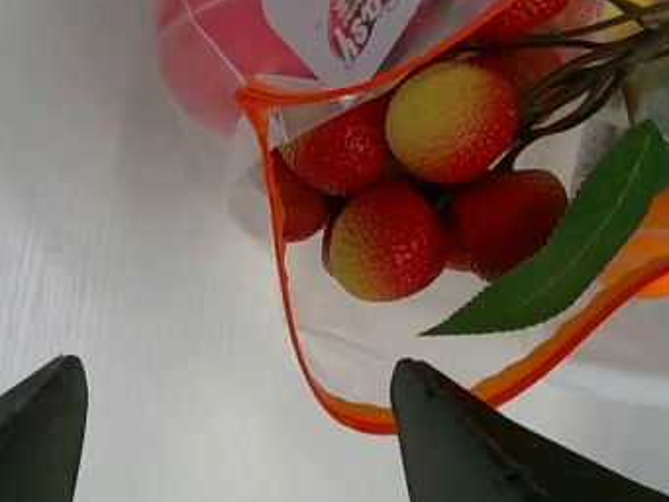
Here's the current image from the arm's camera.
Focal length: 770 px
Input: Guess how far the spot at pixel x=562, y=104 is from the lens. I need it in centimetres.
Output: roughly 24.7 centimetres
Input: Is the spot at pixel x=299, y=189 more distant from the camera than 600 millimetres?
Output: no
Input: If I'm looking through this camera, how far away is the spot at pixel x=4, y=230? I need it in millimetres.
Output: roughly 322 millimetres
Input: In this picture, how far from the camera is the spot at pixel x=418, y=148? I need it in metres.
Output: roughly 0.230 metres
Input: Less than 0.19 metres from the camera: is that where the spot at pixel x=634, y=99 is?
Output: no
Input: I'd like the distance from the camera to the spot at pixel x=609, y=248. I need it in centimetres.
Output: roughly 23.0 centimetres
